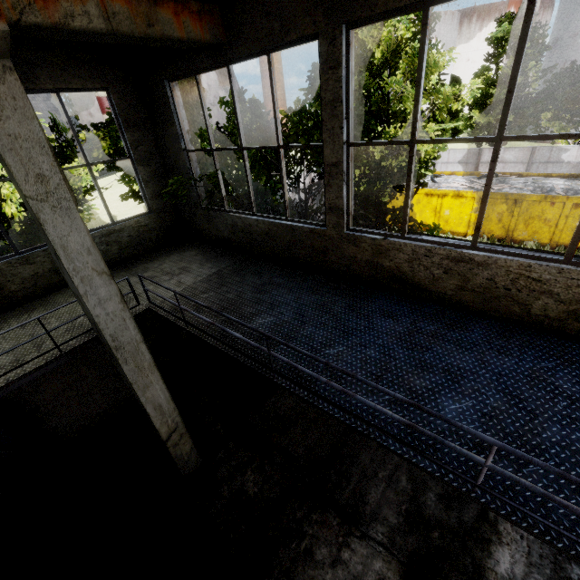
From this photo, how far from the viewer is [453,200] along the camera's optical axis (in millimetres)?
16203

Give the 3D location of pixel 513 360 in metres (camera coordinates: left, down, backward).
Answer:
(-2.60, 0.82, -3.37)

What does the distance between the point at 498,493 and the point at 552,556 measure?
4.88 metres

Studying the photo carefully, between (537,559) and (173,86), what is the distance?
10944mm

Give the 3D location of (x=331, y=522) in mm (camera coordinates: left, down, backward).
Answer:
(-794, 4474, -5582)

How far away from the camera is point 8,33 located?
2.62 m

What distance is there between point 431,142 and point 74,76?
21.6 ft

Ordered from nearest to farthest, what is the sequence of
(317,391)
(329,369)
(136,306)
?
(317,391) → (329,369) → (136,306)

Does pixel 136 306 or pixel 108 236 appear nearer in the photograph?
pixel 136 306

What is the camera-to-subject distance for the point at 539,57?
18469 mm

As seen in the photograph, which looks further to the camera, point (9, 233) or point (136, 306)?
point (9, 233)

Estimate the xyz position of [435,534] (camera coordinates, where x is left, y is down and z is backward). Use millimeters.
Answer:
(-2641, 4435, -5266)

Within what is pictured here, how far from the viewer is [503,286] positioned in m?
3.74

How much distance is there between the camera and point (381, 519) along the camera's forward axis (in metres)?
5.53

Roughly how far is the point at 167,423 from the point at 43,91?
21.6 ft

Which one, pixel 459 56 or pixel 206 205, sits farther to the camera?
pixel 459 56

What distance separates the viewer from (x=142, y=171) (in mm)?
6910

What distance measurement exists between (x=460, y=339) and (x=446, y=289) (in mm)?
806

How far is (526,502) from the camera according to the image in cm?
221

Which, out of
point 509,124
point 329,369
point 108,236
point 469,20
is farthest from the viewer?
point 469,20

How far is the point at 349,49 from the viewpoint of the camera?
364 centimetres

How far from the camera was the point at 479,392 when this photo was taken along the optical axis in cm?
305

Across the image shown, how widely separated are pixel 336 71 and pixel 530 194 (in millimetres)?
15098
